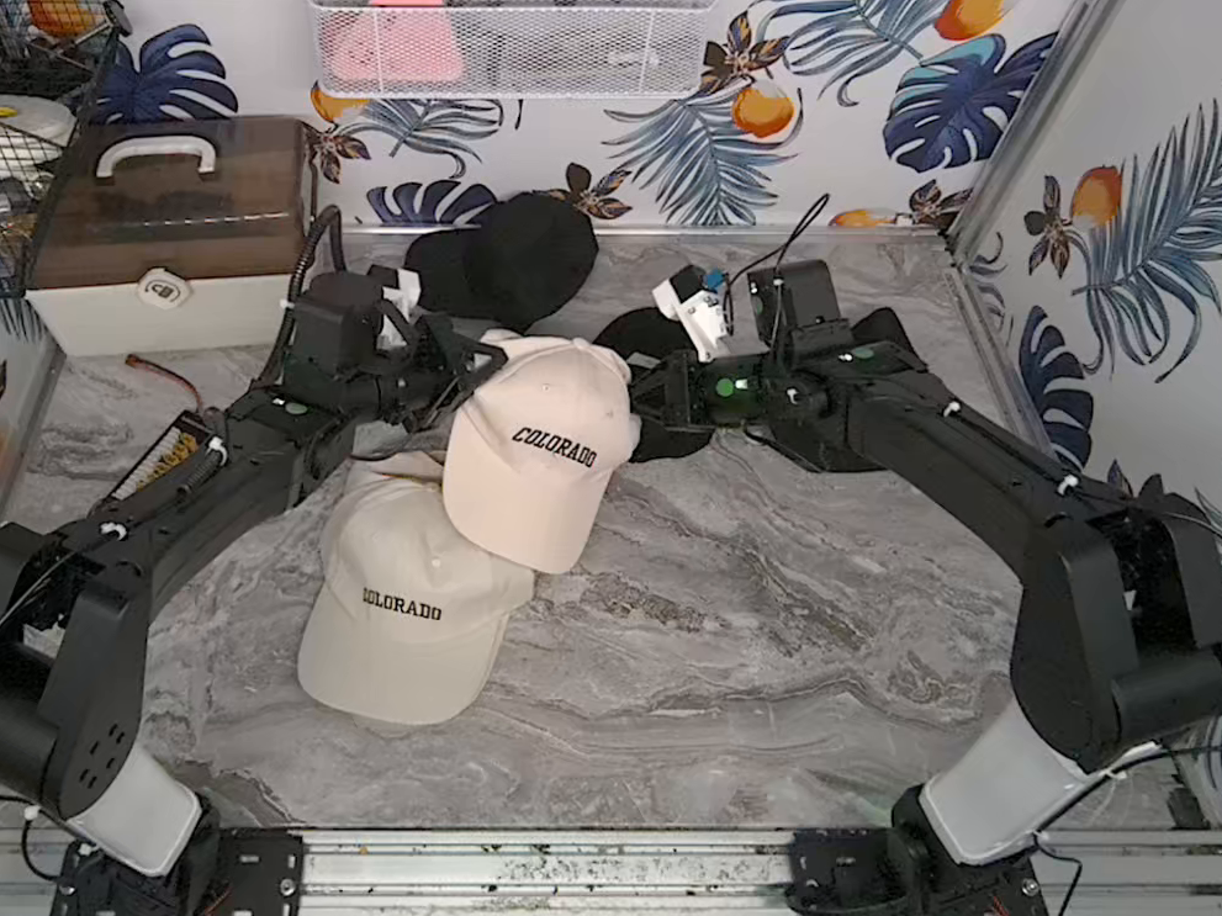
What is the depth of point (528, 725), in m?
0.845
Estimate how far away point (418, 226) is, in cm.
126.7
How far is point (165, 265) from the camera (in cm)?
97.8
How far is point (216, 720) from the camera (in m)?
0.847
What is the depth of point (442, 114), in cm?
113.2
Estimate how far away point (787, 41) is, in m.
1.046
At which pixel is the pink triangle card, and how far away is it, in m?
(403, 36), 0.905 m
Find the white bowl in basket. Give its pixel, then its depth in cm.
(10, 148), 81.8 cm
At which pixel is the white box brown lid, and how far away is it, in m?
(152, 222), 1.126 m
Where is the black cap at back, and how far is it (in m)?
(509, 265), 1.126 m
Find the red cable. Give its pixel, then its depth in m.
(132, 360), 1.105 m
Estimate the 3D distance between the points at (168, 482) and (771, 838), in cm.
60.9
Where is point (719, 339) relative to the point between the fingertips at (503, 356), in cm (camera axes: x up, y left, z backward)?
1.6, -19.1, 3.3
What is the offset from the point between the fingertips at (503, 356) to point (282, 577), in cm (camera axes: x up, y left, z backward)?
-22.6, 22.2, -8.3
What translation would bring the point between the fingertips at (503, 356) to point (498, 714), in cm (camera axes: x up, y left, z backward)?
-33.2, 0.5, 0.0
